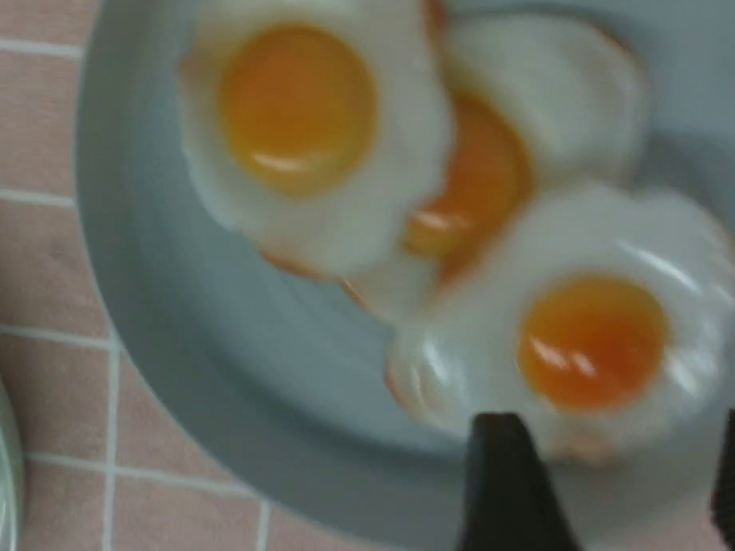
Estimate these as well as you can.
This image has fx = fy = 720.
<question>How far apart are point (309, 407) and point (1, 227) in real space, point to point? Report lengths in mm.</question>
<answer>101 mm</answer>
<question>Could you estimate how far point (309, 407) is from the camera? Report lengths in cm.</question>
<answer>20.5 cm</answer>
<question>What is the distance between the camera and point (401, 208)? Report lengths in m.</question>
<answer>0.181 m</answer>
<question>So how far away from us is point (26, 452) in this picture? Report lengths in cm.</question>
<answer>21.8 cm</answer>
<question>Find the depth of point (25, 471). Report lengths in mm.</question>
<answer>220 mm</answer>
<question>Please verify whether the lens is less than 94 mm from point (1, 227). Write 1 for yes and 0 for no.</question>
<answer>0</answer>
